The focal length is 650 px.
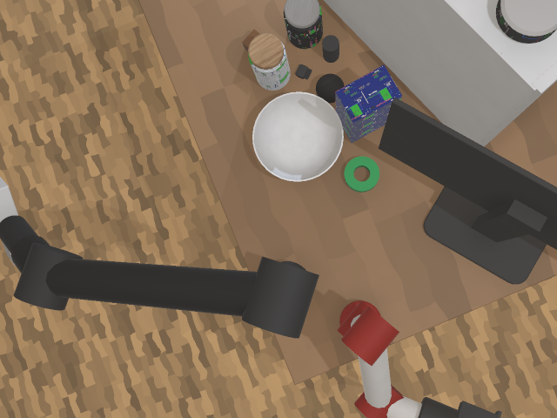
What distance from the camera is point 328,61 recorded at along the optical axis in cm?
131.2

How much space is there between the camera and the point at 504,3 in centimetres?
83.6

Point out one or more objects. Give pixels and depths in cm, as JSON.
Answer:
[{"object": "jar", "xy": [269, 61], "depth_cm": 118.2}, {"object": "cylinder", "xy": [331, 49], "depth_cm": 125.3}]

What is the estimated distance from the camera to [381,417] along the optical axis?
44.08 inches

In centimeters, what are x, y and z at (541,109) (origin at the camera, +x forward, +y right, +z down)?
(126.9, 51.5, -19.5)

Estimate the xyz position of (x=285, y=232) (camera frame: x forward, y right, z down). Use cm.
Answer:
(128.9, 1.3, 4.7)

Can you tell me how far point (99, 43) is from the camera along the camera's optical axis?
2.351 m

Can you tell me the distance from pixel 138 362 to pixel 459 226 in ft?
4.436

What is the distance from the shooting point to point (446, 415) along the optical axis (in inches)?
43.11

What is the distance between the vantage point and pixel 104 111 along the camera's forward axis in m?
2.321

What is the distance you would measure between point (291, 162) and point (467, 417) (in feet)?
1.869

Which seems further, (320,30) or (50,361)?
(50,361)

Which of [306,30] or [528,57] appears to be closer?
[528,57]

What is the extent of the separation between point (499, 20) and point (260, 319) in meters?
0.501

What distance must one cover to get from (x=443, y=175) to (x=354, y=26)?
380mm

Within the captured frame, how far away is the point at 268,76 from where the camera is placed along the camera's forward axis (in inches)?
48.19

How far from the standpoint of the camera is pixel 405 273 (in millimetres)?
1259

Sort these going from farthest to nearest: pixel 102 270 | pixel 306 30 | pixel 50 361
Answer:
pixel 50 361 → pixel 306 30 → pixel 102 270
